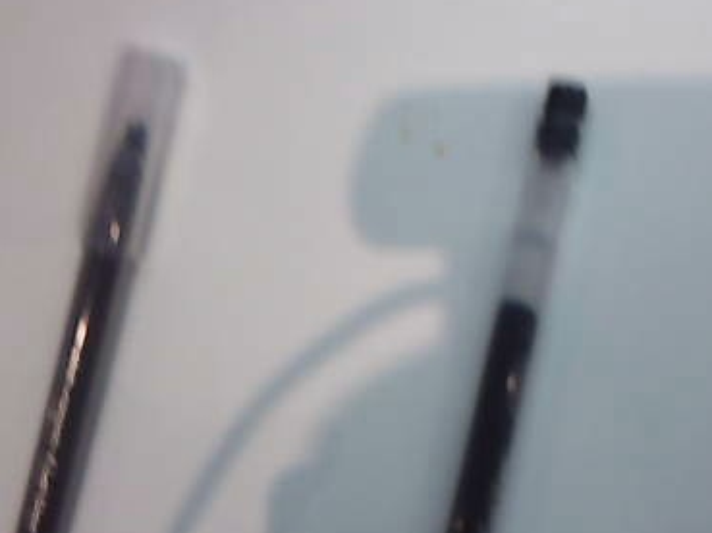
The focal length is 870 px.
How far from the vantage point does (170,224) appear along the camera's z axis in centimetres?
17.1

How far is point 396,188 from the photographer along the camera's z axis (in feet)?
0.52

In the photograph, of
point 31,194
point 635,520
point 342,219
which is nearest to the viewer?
point 635,520

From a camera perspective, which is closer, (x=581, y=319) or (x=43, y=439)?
(x=581, y=319)

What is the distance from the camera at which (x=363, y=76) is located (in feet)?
0.53

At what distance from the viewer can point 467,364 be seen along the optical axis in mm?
151

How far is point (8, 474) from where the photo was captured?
0.18 m

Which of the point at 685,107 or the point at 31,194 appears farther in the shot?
the point at 31,194

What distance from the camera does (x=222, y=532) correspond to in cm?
16.3

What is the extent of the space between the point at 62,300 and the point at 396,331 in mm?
66

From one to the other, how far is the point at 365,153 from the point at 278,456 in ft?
0.19

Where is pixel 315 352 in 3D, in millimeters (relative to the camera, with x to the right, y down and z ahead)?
(-7, 16, 160)

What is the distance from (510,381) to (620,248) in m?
0.03

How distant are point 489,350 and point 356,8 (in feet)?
0.22

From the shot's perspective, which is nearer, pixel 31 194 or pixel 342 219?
pixel 342 219

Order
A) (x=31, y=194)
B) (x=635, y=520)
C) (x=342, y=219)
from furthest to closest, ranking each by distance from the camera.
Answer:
(x=31, y=194) > (x=342, y=219) > (x=635, y=520)

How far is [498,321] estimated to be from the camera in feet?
0.48

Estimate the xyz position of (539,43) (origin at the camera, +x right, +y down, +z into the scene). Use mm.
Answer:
(32, -39, 152)

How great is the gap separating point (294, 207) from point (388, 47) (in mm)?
33

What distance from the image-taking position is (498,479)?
0.475 feet

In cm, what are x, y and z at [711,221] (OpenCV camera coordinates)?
(5.9, -0.8, 14.0)

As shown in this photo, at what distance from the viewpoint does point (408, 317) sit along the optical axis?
0.15 m
